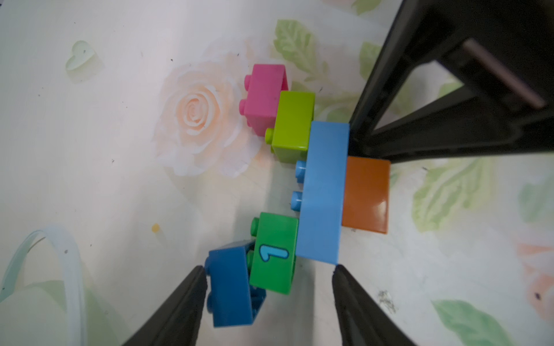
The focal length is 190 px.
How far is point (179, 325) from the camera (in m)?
0.060
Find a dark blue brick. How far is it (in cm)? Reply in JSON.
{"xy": [231, 290], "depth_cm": 9.4}
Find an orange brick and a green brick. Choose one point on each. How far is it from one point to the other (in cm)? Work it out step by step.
Orange brick: pixel (366, 195), depth ≈ 9.1 cm
Green brick: pixel (274, 251), depth ≈ 9.3 cm
Difference across the image ≈ 5.0 cm
Depth difference = 9.3 − 9.1 = 0.2 cm
Straight-line distance = √(difference across the image² + depth difference²) = √(5.0² + 0.2²) = 5.0 cm
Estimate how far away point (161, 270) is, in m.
0.134
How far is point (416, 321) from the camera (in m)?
0.103
